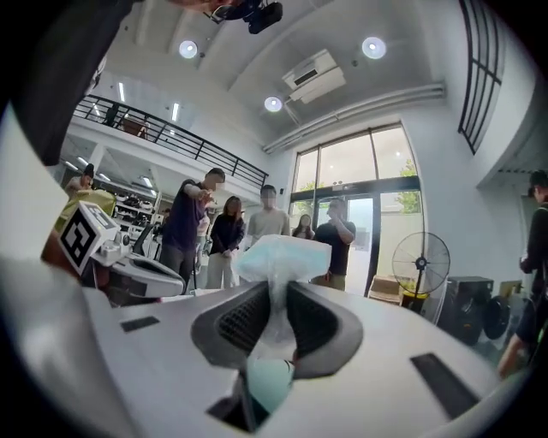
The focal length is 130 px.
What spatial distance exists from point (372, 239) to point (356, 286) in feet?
3.652

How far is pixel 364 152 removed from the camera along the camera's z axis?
9.722 ft

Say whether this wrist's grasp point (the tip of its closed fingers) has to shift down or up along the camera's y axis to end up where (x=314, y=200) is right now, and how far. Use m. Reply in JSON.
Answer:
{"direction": "up", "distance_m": 0.550}

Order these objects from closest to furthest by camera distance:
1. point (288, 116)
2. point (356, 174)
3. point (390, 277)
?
point (390, 277)
point (356, 174)
point (288, 116)

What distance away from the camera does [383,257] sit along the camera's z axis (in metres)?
2.216

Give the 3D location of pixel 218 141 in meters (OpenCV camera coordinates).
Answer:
(-2.109, -2.709, 3.994)

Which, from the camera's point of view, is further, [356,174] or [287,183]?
[287,183]

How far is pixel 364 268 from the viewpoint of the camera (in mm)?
2443

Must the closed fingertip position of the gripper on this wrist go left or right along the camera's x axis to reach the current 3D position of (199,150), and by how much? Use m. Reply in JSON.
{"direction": "left", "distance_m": 2.449}

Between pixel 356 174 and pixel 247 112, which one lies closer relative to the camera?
pixel 356 174

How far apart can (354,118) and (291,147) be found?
2.489 meters

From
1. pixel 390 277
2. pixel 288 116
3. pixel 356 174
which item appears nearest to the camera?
pixel 390 277

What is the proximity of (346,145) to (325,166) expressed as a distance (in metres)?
0.944

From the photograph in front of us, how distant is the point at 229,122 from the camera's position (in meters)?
4.097

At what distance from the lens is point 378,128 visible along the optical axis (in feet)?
8.836

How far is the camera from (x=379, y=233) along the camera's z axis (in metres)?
2.364

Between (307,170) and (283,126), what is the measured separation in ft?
7.958

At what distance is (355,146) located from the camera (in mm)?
3188

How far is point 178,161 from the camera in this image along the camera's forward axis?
2.760 meters

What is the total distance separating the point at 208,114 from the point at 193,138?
47.32 inches

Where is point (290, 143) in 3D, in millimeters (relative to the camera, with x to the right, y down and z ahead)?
(498, -2888, 4618)

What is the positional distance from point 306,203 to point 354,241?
6.215 feet

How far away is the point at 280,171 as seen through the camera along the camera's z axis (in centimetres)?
480.0

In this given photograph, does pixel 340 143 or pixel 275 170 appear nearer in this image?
pixel 340 143

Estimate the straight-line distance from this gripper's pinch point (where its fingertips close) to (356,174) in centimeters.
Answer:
381.3

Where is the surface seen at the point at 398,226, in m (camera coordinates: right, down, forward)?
(2.537, 0.188, 2.132)

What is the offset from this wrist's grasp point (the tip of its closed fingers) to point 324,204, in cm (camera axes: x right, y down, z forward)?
(133.6, -43.7, 348.4)
